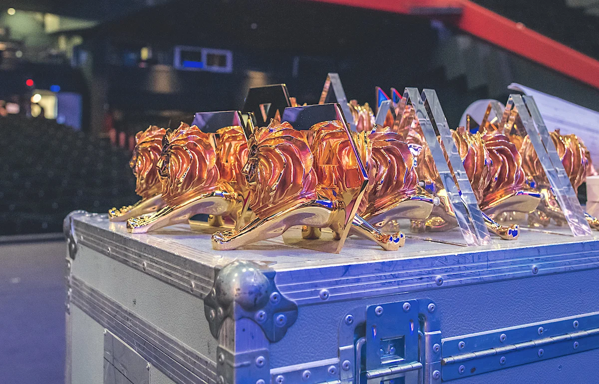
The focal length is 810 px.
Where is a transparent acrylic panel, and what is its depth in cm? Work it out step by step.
Location: (451, 188)
Edge pixels: (416, 89), (481, 243)
Apparent size = √((481 − 416)² + (243 − 89)²) = 167 px
Real size ≈ 19.0 cm
Distance from the camera = focal length × real size / apparent size = 810 × 19.0 / 167 = 92.2 cm
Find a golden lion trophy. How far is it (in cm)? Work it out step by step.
Location: (303, 185)
Edge pixels: (212, 237), (361, 162)
Apparent size = √((361 − 212)² + (237 − 162)²) = 167 px
Real size ≈ 17.0 cm
Distance from the camera = focal length × real size / apparent size = 810 × 17.0 / 167 = 82.5 cm
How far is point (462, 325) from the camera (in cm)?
84.7
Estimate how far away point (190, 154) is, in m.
0.958
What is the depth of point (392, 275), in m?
0.790
